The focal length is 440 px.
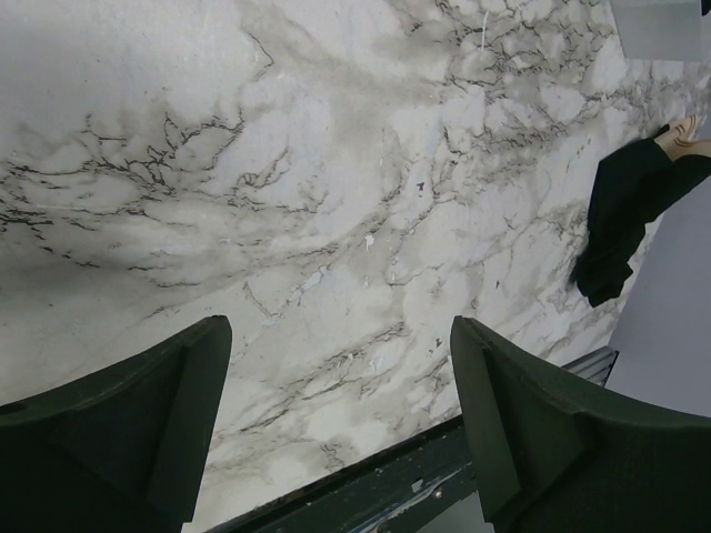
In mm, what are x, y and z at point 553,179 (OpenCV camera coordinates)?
(166, -79, 370)

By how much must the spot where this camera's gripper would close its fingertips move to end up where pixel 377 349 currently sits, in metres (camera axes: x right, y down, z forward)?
(0.019, 0.033, 0.142)

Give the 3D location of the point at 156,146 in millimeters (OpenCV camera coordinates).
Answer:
(-73, -45, 155)

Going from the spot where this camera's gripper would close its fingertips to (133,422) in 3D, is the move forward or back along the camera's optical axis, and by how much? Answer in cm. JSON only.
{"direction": "back", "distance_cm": 6.4}

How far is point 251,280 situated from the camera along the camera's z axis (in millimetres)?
204

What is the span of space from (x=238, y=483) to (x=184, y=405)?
0.555 feet

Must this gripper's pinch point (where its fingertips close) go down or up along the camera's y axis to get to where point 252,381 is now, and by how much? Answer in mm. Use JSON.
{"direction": "down", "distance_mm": 39}

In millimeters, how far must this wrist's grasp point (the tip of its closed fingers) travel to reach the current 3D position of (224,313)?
76

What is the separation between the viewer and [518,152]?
31.7cm

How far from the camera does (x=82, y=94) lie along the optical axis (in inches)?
5.31

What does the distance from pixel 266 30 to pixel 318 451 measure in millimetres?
247

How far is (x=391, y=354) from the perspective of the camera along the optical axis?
0.305 metres

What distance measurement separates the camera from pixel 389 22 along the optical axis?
0.659 ft

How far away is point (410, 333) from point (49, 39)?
0.251m

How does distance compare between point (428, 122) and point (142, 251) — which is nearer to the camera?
point (142, 251)

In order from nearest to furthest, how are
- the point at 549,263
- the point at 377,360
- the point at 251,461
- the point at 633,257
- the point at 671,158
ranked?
the point at 251,461, the point at 377,360, the point at 549,263, the point at 671,158, the point at 633,257

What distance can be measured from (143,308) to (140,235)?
3.1cm

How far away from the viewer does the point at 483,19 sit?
24.2 cm

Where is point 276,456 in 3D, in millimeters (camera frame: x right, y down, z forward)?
(-51, 113, 264)

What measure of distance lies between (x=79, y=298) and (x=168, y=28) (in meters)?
0.099

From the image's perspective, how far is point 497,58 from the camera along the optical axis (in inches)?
10.30

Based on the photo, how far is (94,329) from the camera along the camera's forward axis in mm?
164

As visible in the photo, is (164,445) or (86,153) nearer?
(164,445)

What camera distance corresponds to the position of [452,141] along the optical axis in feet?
0.864

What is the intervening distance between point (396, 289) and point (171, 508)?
0.644 feet

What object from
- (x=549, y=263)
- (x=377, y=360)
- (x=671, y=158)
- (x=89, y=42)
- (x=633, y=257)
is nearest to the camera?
(x=89, y=42)

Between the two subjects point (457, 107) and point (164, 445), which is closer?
point (164, 445)
